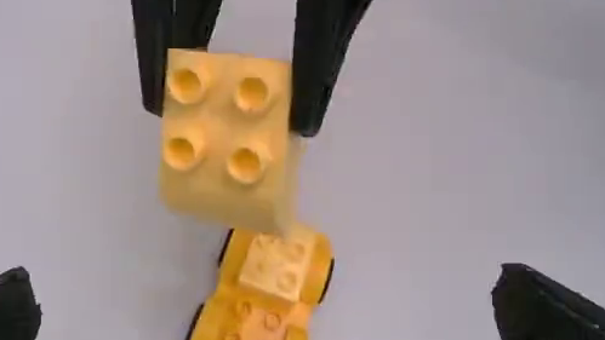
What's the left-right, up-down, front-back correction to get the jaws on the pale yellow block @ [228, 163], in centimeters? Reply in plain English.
Roughly 0.9 cm to the left, 1.7 cm up and 2.2 cm forward.
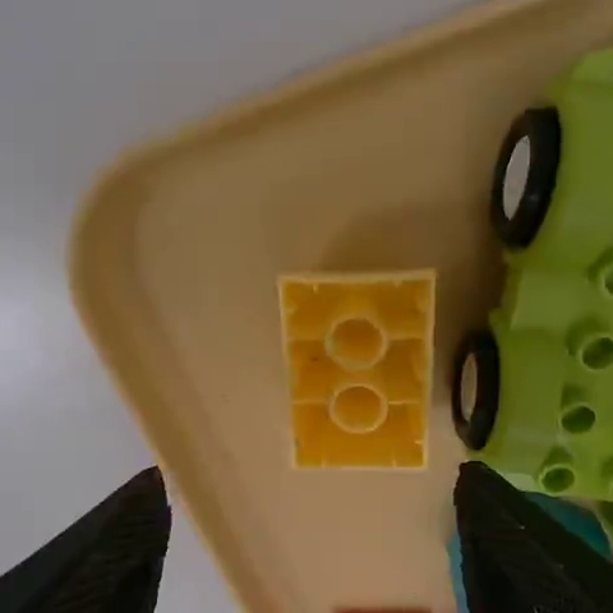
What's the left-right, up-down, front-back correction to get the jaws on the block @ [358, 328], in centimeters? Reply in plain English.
Roughly 1.0 cm to the right, 2.2 cm up and 2.4 cm forward.
